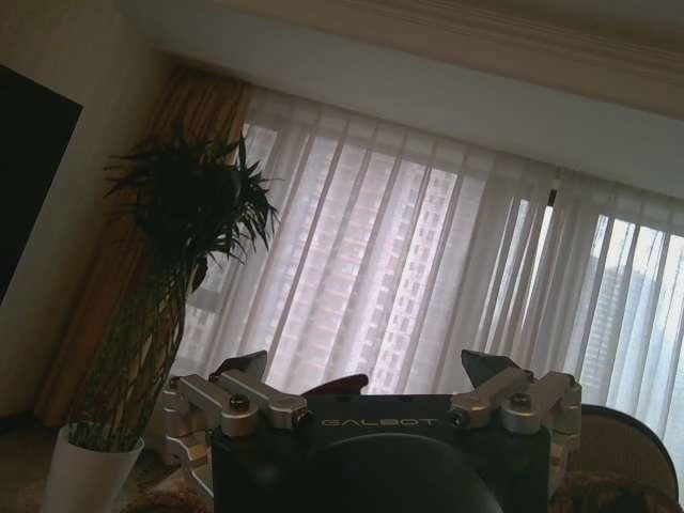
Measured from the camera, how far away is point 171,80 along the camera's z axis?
2593 mm

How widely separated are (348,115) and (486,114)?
0.92 metres

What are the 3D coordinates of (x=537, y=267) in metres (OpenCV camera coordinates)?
(1.137, 0.038, 2.477)

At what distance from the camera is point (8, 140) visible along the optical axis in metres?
1.59

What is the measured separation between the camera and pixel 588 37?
1.67 meters

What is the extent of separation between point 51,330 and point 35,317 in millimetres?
166

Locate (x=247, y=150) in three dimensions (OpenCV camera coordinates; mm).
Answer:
(-618, -709, 2680)

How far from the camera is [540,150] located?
225.0cm

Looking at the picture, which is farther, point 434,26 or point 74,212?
point 74,212

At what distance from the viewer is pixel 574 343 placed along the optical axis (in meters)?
2.40

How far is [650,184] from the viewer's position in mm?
2237

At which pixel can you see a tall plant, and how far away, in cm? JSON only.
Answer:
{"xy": [170, 278], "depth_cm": 187.1}

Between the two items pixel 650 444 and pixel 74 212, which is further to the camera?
pixel 74 212

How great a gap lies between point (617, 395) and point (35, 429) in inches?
127.82

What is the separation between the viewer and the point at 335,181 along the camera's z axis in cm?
260.6

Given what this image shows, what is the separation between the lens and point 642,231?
248.7 centimetres

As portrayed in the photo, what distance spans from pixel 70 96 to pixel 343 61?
1.30 metres

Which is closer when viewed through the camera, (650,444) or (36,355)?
(650,444)
